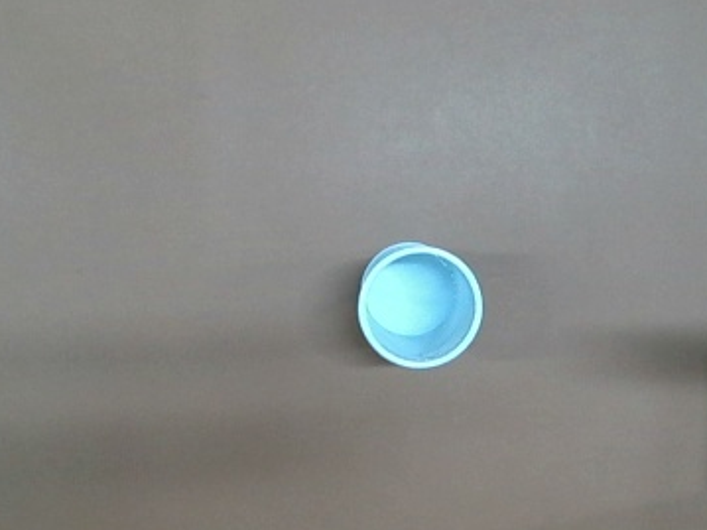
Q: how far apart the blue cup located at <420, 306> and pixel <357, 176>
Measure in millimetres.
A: 121
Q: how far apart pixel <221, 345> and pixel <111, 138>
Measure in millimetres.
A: 196
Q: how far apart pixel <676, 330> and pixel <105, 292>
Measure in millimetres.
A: 489
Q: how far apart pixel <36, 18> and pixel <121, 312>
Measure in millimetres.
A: 251
